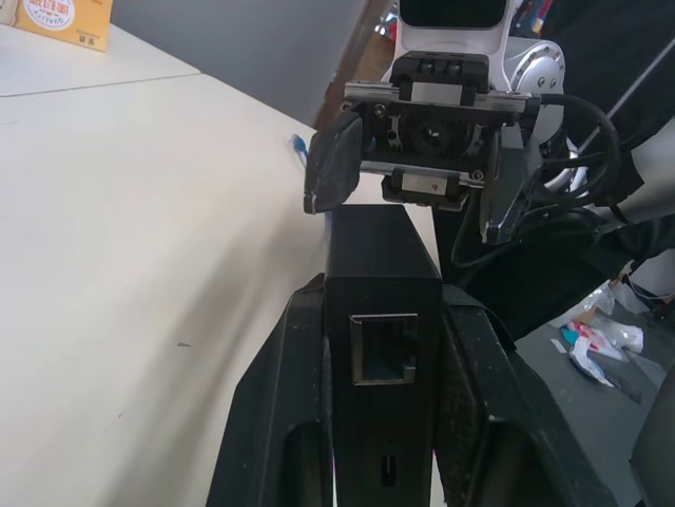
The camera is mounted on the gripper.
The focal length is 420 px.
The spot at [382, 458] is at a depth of 8.0 centimetres.
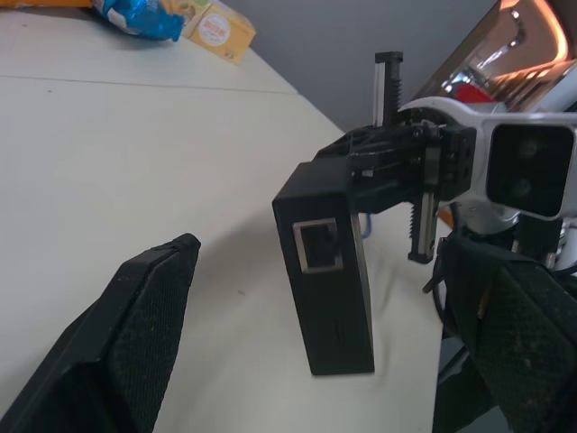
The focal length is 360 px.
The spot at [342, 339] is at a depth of 10.3 centimetres.
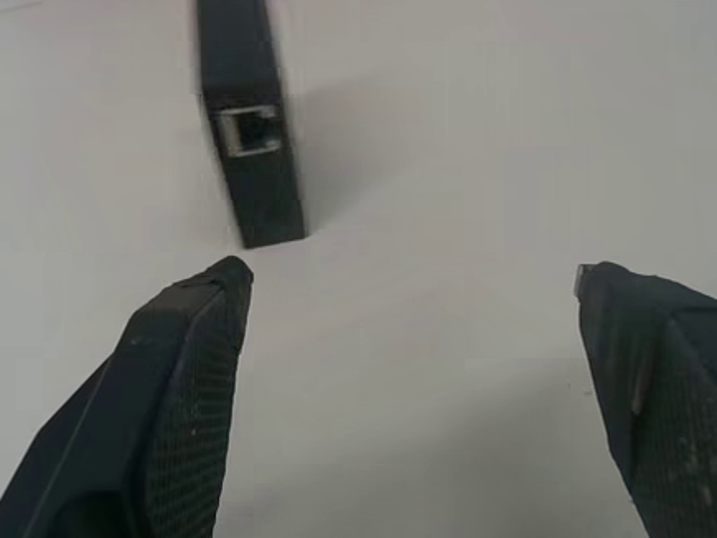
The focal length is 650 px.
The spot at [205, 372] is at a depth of 7.8 centimetres.
